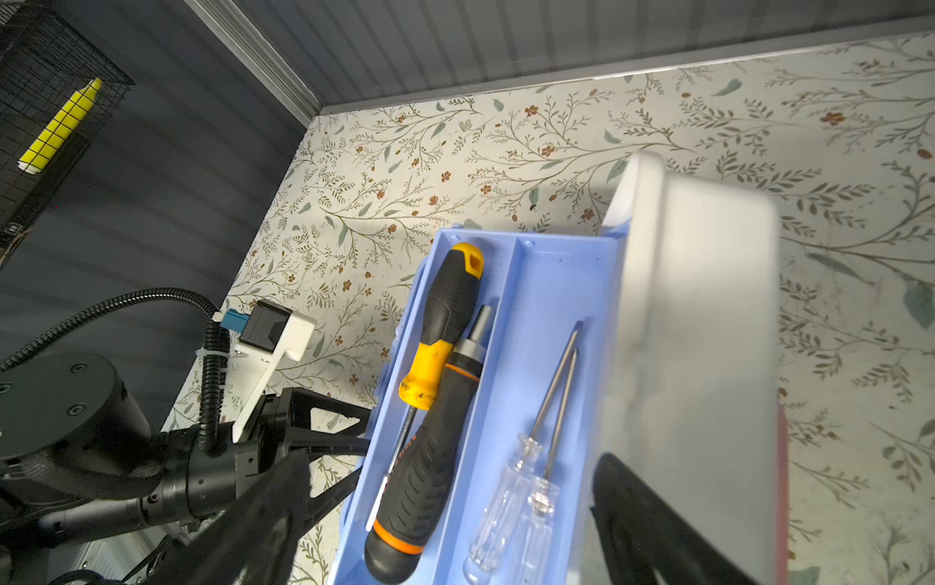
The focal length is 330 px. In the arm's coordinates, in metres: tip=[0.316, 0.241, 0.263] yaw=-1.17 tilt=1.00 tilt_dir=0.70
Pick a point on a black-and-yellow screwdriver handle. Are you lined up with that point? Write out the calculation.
Black-and-yellow screwdriver handle: pixel (456, 285)
Where the gripper would land, going straight down: (536, 467)
Offset right in the image ~ -0.036 m
Offset up in the image ~ 0.109 m
Image right, in the arm's axes = (cos(yaw), sin(yaw)) = (cos(-1.17), sin(-1.17)) = (0.390, -0.921)
Image up, in the arm's axes = (-sin(yaw), cos(yaw)) = (0.921, 0.390)
Move = offset right * image right + offset up * image up = -0.036 * (0.390, -0.921) + 0.109 * (0.921, 0.390) = (0.086, 0.076) m
Goal = tip + move = (0.316, 0.241) + (0.086, 0.076) = (0.402, 0.317) m
Length of the move = sqrt(0.086**2 + 0.076**2) = 0.115 m
Lined up (within 0.02 m)? 0.115 >= 0.02, so no
